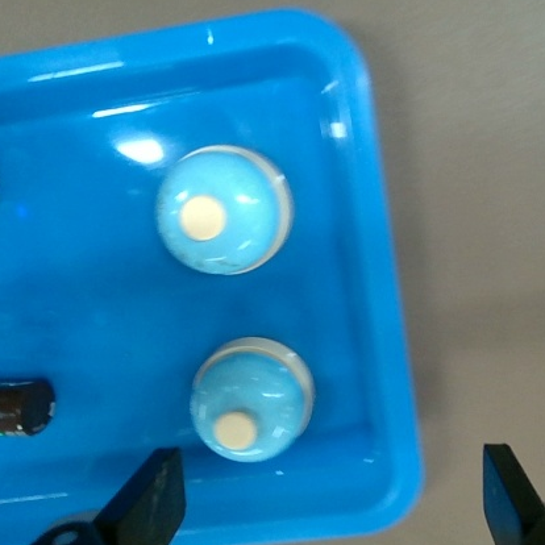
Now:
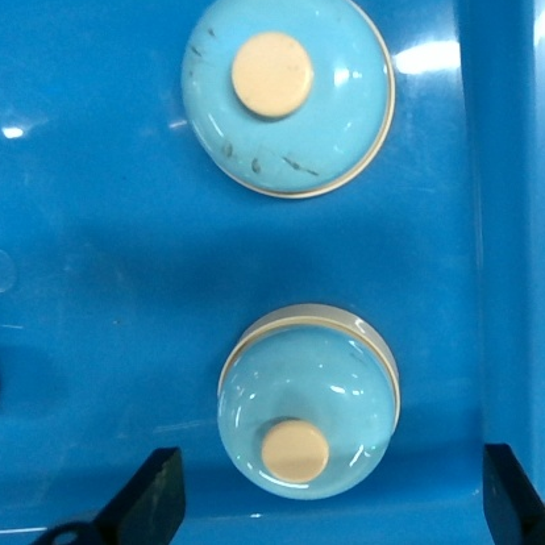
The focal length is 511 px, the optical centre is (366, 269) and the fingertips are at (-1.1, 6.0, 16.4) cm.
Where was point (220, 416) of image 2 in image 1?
[192, 411]
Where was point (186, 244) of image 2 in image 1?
[167, 303]
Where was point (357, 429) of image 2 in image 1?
[277, 417]
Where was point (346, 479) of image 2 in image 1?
[276, 448]
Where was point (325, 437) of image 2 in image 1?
[257, 422]
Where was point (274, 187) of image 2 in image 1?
[213, 272]
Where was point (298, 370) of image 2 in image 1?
[238, 381]
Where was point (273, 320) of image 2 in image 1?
[224, 349]
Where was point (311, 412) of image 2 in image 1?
[247, 407]
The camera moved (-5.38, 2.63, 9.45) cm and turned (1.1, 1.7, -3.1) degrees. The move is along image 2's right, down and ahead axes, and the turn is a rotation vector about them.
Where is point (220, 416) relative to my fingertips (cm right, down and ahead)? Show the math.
Same point in image 1: (192, 411)
Lens distortion: small
Corrected for the turn = (192, 411) rotated by (-1.1, -1.7, 3.1) degrees = (166, 413)
Shift in x = 166 - 220 = -54 px
Pixels from centre = 166 - 366 = -200 px
Depth = (focal length * move right - pixels from centre * move ahead) / shift = (511 * (-5.38) - (-200) * 9.45) / (-54) = (-2749.18 - (-1890)) / (-54) = -859.18 / (-54) = 15.9 cm
Right of the camera = (x - centre x) * depth / focal length = (220 - 366) * 15.9 / 511 = -4.5 cm
Down from the camera = (y - centre y) * depth / focal length = (416 - 269) * 15.9 / 511 = 4.6 cm
Offset = (right, down, depth) - fingertips = (-4.5, 4.6, 15.9) - (-1.1, 6.0, 16.4) = (-3.4, -1.4, -0.5) cm
If I closed now, would that point be between the fingertips? maybe
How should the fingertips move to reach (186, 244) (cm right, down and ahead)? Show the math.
Same point in image 1: (167, 303)
Lens distortion: small
Corrected for the turn = (167, 303) rotated by (-1.1, -1.7, 3.1) degrees = (147, 302)
Shift in y = 302 - 244 = 58 px
Pixels from centre = 302 - 269 = 33 px
Depth = (focal length * move down - pixels from centre * move ahead) / shift = (511 * 2.63 - 33 * 9.45) / 58 = (1343.93 - 311.85) / 58 = 1032.08 / 58 = 17.8 cm
Right of the camera = (x - centre x) * depth / focal length = (186 - 366) * 17.8 / 511 = -6.3 cm
Down from the camera = (y - centre y) * depth / focal length = (244 - 269) * 17.8 / 511 = -0.9 cm
Offset = (right, down, depth) - fingertips = (-6.3, -0.9, 17.8) - (-1.1, 6.0, 16.4) = (-5.2, -6.9, 1.4) cm
If I closed now, would that point be between the fingertips? no
